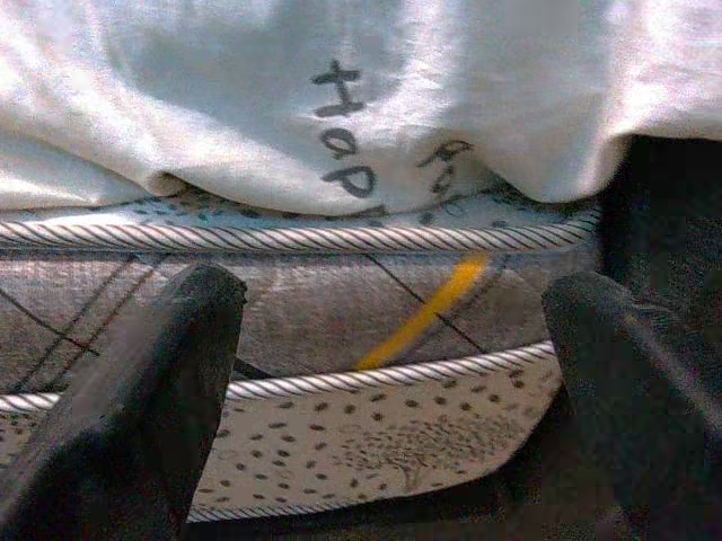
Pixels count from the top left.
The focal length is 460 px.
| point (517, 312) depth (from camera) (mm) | 208 |
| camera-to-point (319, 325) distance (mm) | 192 |
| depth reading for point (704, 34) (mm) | 128 |
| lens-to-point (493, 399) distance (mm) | 250 |
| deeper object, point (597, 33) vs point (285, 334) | point (285, 334) |
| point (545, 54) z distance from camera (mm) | 146 |
